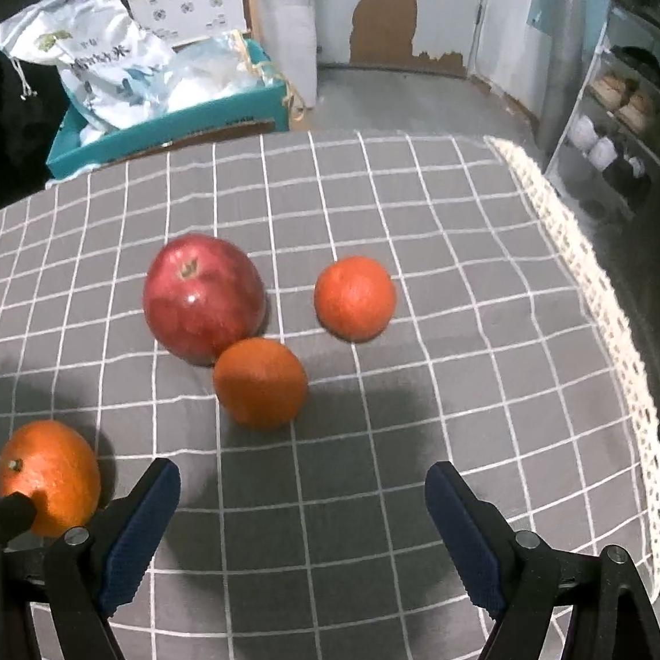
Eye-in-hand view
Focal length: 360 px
> When adding a border on one side to centre the red apple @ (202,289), which side is left without a border, left or right?
Right
> Suppose the red apple gets flicked horizontally so it leaves the picture as soon as possible. Does it go left or right?
Left
